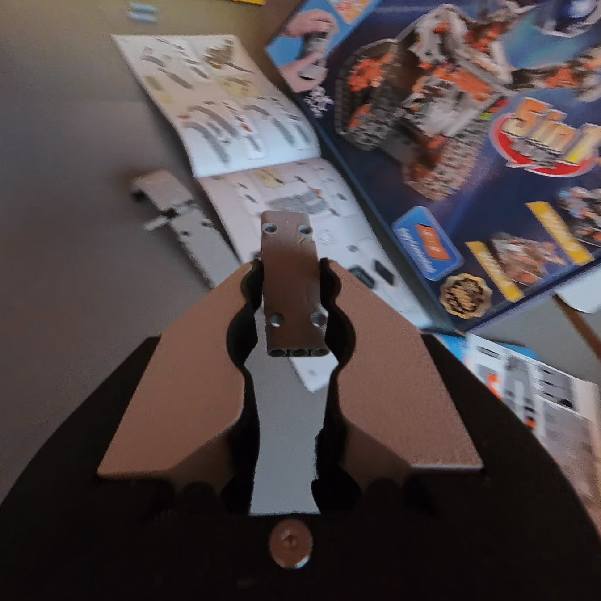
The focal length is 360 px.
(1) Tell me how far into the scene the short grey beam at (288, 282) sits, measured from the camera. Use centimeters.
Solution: ~14.6 cm
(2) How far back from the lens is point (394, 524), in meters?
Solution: ~0.053 m
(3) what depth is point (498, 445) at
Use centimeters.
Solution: ~6.8 cm
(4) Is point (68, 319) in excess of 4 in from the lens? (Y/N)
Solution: Y
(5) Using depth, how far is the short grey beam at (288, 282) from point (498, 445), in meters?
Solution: ~0.095 m
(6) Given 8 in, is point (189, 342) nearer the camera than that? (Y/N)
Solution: Y
